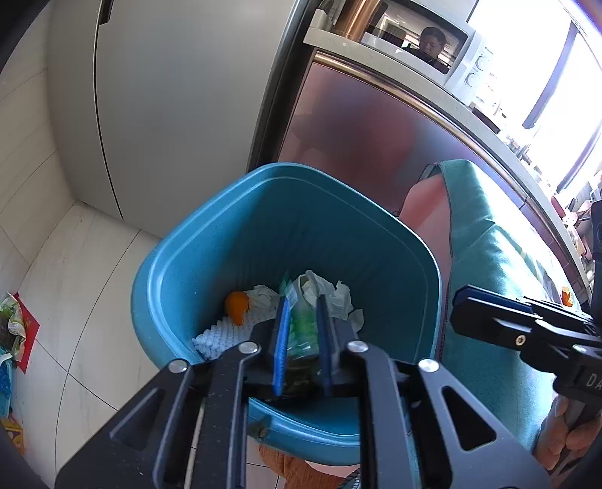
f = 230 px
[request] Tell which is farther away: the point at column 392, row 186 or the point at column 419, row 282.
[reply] The point at column 392, row 186.
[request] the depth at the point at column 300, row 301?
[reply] Approximately 23.8 centimeters.
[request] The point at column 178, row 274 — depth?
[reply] Approximately 14.1 centimeters.
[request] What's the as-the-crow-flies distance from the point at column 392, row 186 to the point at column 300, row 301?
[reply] Approximately 45.0 centimeters.
